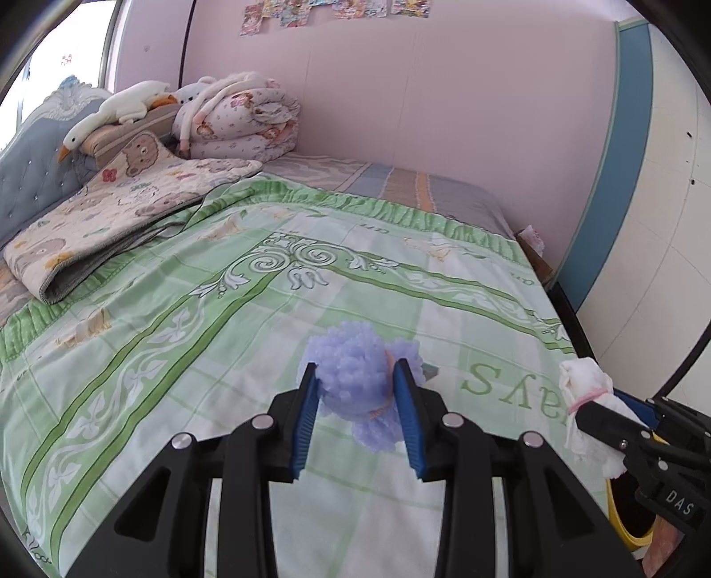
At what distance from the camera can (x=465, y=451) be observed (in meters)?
0.064

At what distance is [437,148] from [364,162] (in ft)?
1.372

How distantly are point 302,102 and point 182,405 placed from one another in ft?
5.609

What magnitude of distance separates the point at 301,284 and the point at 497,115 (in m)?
1.433

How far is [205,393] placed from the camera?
236 millimetres

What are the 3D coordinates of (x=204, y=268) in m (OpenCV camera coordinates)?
(-0.258, -0.058, 0.411)

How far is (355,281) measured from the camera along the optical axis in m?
0.431

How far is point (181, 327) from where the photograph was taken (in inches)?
11.68

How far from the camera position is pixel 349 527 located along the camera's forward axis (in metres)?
0.158

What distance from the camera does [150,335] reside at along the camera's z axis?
0.275 m

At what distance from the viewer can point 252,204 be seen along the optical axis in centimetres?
66.9

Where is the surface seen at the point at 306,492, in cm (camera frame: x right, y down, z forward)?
(-4.0, 15.3, 17.9)

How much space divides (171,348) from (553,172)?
1760mm

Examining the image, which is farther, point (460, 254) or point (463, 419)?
point (460, 254)

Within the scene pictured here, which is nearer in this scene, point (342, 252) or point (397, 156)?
point (342, 252)

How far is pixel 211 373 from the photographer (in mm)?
257

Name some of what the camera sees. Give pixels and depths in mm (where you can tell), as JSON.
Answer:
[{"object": "purple foam net", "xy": [355, 382]}, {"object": "green bedspread", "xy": [177, 346], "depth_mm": 274}]

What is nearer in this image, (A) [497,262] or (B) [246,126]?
(A) [497,262]
